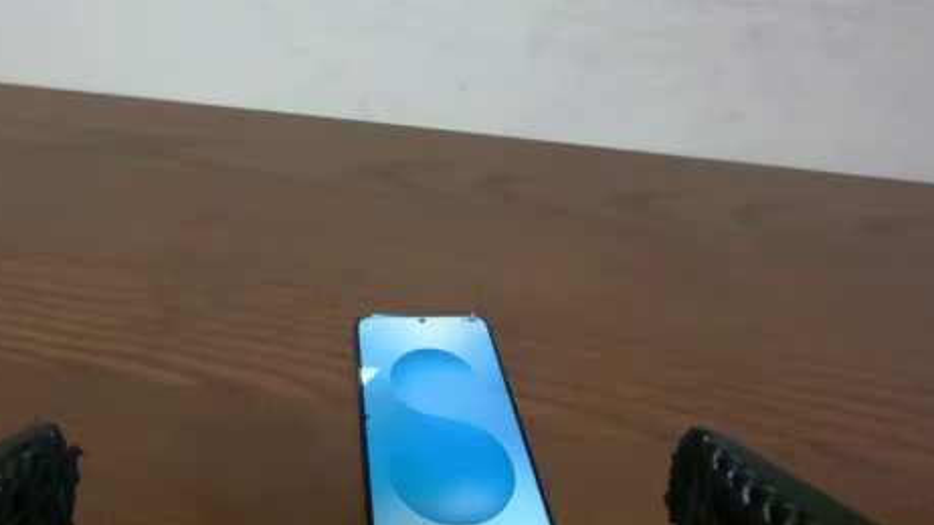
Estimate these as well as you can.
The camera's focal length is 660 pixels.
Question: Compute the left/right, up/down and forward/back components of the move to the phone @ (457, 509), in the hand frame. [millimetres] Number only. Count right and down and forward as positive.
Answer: (33, 151, 121)

